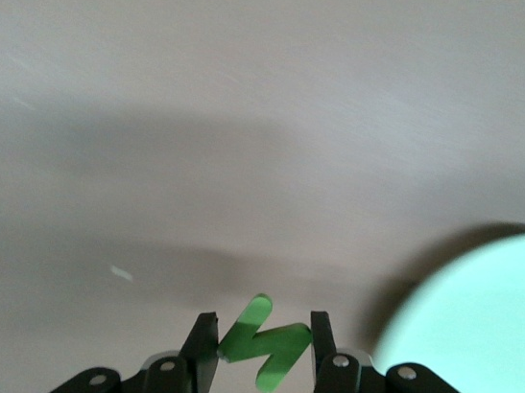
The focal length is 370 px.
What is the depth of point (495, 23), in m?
0.209
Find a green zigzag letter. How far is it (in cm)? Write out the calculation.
Location: (264, 349)
Edges: (236, 321), (293, 365)
Span in the image = sqrt((293 - 236)**2 + (365 - 321)**2) = 72 px
Actual span ~ 2.8 cm
Distance = focal length * actual span / span in the image = 370 * 2.8 / 72 = 14.4 cm
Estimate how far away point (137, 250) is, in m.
0.219
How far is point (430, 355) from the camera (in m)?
0.236
